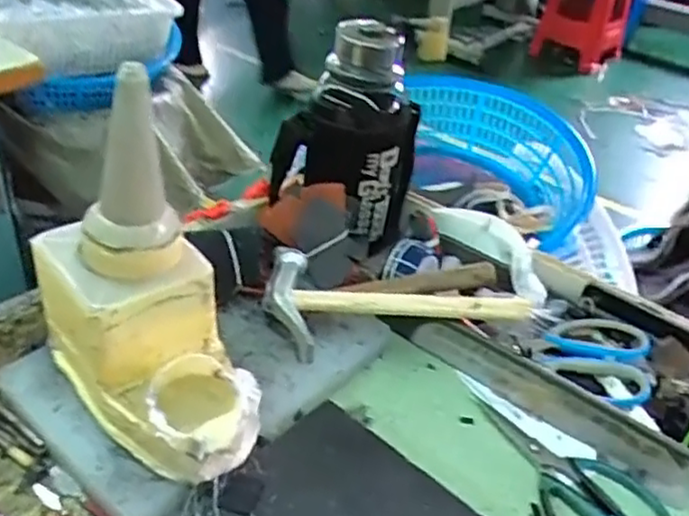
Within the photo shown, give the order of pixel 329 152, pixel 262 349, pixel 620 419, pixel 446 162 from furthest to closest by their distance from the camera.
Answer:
1. pixel 446 162
2. pixel 329 152
3. pixel 262 349
4. pixel 620 419

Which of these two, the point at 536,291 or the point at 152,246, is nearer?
the point at 152,246

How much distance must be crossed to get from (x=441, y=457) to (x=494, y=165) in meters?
0.84

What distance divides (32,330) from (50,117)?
936 millimetres

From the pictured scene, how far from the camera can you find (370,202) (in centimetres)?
73.2

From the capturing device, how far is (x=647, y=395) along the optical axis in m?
0.61

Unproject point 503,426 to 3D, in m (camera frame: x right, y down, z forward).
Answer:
(0.143, 0.152, 0.614)

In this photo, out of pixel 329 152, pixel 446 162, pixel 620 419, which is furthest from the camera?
pixel 446 162

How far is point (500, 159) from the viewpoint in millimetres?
1326

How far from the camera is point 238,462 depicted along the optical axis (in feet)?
1.70

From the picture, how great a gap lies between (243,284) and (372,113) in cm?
21.4

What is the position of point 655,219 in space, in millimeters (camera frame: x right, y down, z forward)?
(1095, -135, 2403)

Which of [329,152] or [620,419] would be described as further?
[329,152]

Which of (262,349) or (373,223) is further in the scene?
(373,223)

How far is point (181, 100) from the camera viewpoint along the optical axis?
162.4 centimetres

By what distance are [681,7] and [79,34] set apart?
190.2 cm

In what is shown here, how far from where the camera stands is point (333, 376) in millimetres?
628

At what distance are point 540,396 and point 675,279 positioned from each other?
3.328 feet

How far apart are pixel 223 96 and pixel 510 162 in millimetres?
1463

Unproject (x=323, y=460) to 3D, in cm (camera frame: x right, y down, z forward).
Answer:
(-1.7, 15.9, 53.6)

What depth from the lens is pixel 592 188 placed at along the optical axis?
1090 mm

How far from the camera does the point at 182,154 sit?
1647mm

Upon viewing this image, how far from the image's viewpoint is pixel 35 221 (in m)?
1.53
